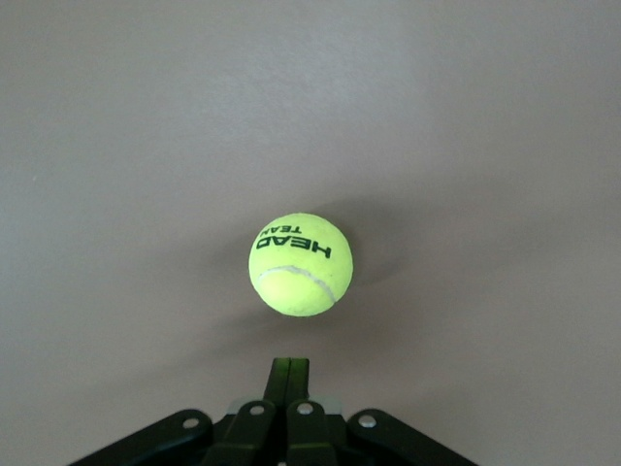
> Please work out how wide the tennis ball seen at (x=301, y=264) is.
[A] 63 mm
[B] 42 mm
A
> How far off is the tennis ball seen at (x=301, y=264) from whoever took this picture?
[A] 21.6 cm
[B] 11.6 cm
A
